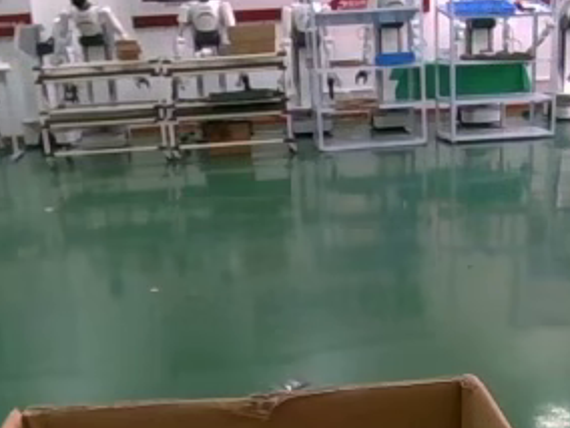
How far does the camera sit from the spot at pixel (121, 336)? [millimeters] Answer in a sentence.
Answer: Seen from the camera, the spot at pixel (121, 336) lies at a depth of 3090 millimeters.
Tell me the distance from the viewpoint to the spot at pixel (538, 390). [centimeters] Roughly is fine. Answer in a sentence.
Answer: Seen from the camera, the spot at pixel (538, 390) lies at a depth of 241 centimeters.
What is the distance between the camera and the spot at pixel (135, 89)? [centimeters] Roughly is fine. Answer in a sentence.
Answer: Measured from the camera, the spot at pixel (135, 89) is 649 centimeters away.
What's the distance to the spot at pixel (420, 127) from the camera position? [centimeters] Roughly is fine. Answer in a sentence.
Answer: From the lens, the spot at pixel (420, 127) is about 659 centimeters away.
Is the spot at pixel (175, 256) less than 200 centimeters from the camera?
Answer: no
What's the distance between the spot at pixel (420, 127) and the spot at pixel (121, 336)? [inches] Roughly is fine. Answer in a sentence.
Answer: The distance of the spot at pixel (420, 127) from the spot at pixel (121, 336) is about 161 inches.
